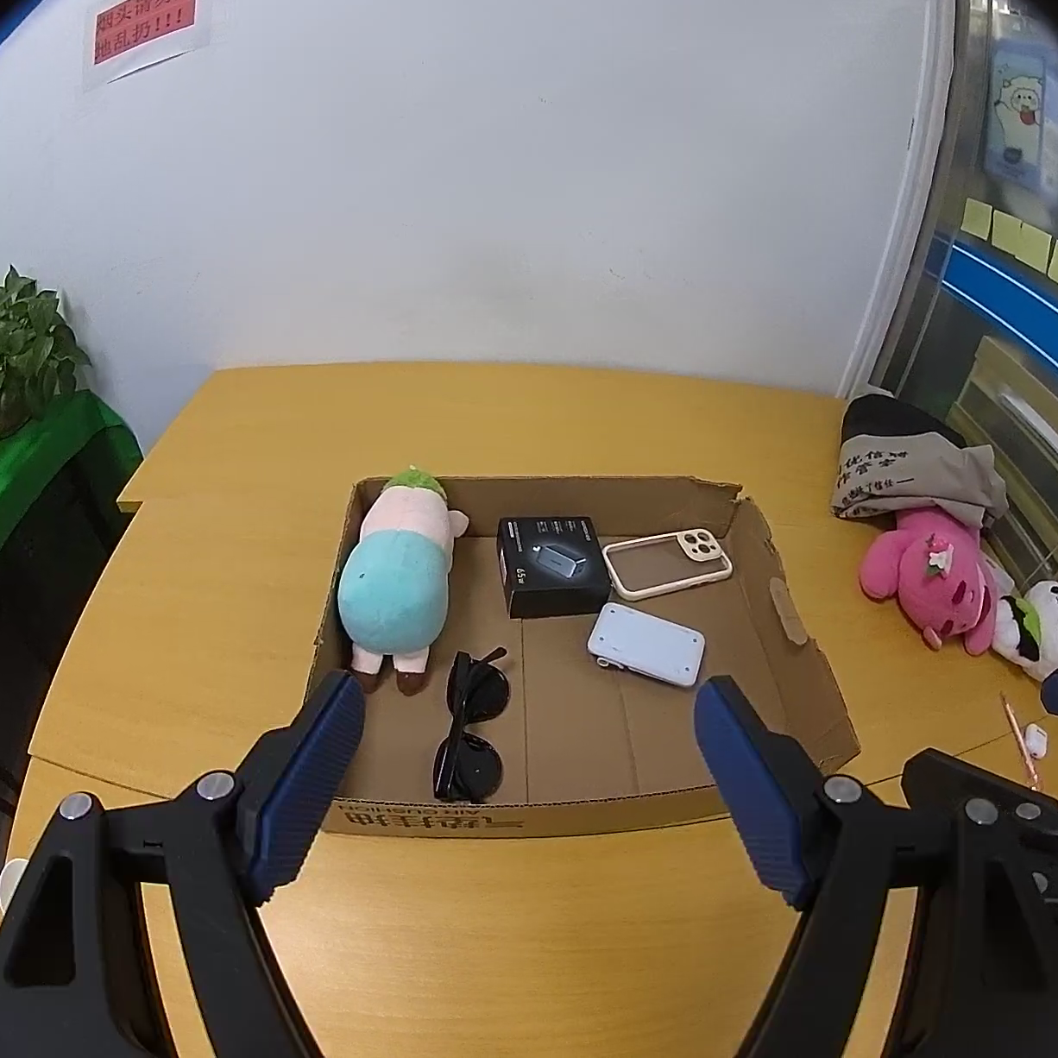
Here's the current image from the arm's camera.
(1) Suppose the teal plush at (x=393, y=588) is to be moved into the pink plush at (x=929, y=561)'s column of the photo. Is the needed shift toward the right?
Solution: yes
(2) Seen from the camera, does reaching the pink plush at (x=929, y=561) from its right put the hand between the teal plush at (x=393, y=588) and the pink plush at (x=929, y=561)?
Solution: no
